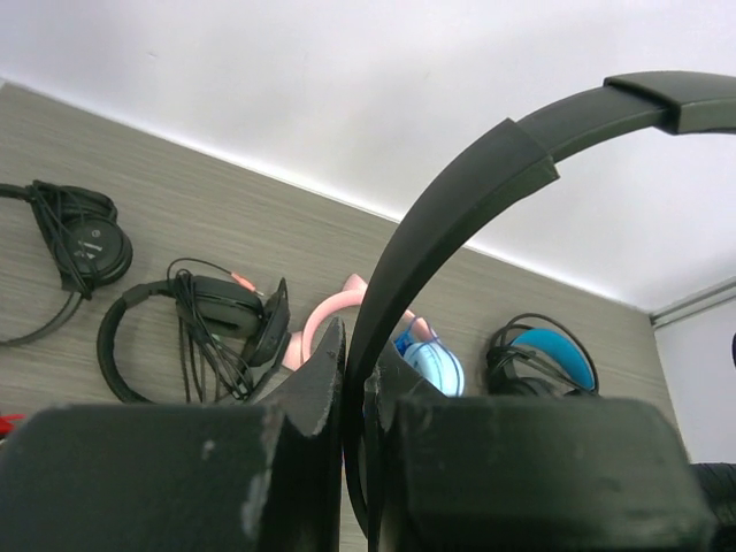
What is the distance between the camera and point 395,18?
1.534ft

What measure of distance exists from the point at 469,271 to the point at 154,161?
1.600 feet

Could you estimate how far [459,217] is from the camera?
0.250ft

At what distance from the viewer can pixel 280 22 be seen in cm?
47.9

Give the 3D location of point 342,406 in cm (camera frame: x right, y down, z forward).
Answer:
(-0.6, 2.9, 10.3)

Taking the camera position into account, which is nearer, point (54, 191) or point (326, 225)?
point (54, 191)

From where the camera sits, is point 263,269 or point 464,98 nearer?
point 464,98

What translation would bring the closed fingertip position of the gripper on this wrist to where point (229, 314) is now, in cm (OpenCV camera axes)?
(-14.1, 1.9, 31.6)

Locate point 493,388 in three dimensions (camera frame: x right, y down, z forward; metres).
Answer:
(0.168, 0.147, 0.605)

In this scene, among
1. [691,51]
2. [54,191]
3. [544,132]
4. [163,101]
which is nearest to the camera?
[544,132]

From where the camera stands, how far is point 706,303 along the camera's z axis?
0.833m

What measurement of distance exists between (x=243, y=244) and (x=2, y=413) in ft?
0.970

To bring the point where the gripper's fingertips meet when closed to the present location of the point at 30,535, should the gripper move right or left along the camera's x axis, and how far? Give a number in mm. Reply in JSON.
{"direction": "left", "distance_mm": 18}

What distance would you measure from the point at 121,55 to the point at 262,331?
36.7cm

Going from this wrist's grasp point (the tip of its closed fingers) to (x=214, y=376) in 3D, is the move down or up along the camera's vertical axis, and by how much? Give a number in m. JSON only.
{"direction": "down", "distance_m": 0.087}

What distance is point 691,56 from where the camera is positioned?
1.570ft

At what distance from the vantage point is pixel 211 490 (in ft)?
0.099

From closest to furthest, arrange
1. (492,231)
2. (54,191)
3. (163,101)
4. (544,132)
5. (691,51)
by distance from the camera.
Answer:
(544,132), (54,191), (691,51), (163,101), (492,231)

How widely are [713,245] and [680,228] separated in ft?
0.284

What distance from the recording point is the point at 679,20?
0.450m

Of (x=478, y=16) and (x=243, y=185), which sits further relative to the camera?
(x=243, y=185)

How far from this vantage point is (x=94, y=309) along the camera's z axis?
46.8cm

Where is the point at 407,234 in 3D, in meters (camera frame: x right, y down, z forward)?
(0.008, -0.009, 0.090)

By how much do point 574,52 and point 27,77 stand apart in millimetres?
649

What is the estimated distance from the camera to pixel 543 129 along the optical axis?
75 millimetres

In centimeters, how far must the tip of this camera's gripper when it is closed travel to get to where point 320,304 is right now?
41.6

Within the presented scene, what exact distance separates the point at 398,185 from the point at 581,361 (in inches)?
15.00
